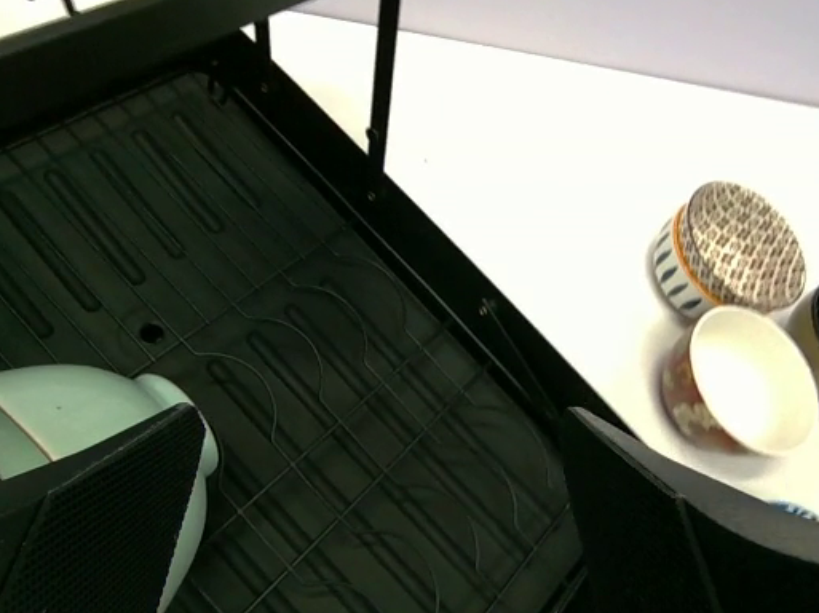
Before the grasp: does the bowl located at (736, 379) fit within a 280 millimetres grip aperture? yep
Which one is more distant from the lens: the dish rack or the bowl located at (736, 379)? bowl
